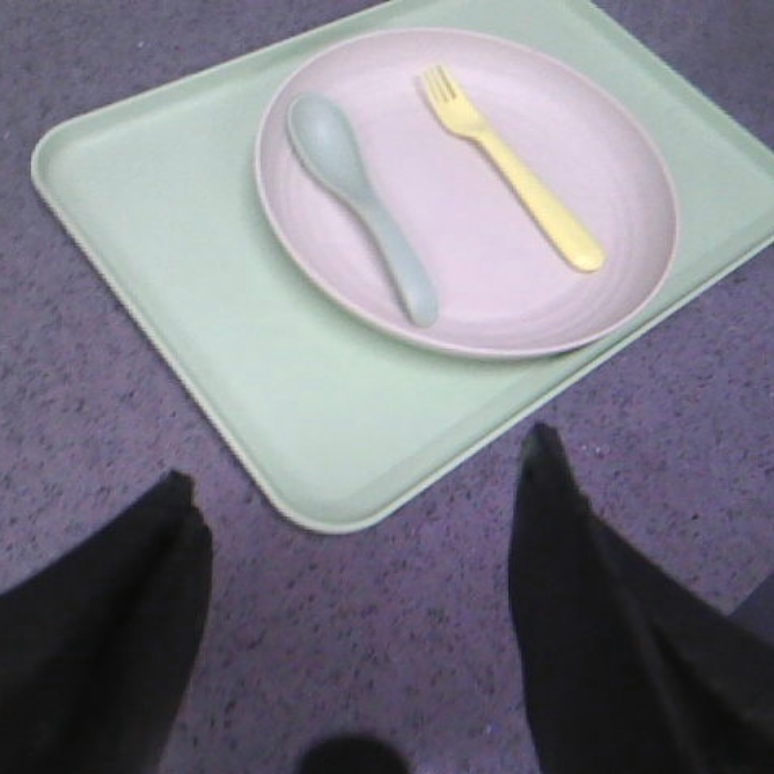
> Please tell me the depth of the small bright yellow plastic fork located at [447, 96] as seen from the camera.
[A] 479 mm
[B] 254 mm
[A]
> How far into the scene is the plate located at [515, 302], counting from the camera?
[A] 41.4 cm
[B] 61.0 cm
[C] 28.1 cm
[A]
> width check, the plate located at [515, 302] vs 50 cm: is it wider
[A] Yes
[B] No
[B]
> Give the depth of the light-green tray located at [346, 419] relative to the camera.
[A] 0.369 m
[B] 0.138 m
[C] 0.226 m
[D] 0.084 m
[A]
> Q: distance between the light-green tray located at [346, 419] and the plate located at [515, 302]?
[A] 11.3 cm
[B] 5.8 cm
[A]
